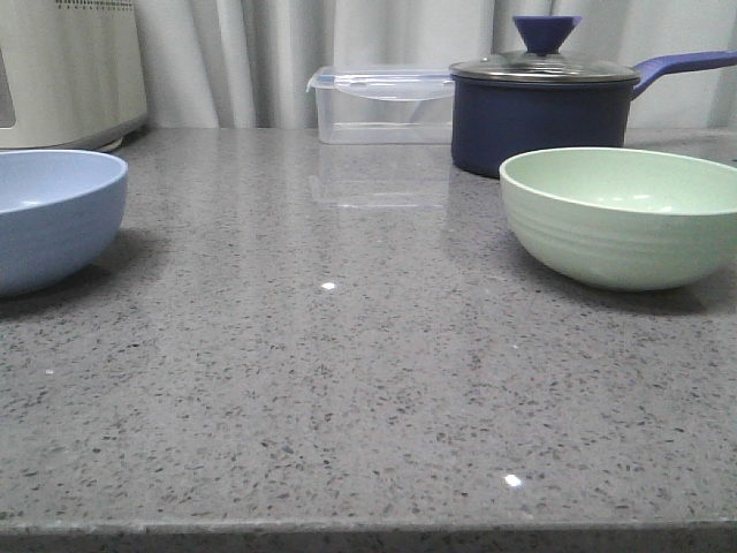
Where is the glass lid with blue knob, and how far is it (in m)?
(544, 61), 0.516 m
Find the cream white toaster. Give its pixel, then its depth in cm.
(75, 69), 52.2 cm
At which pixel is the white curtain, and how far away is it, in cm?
(212, 63), 78.9 cm
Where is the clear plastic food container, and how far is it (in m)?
(394, 105), 0.816 m
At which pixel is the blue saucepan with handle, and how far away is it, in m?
(526, 99), 0.473 m
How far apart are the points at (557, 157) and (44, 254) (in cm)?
30.2
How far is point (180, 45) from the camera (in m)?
0.709
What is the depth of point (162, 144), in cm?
75.6
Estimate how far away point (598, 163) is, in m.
0.370
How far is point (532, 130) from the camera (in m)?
0.480
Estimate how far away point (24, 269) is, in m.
0.269
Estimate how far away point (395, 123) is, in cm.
82.3
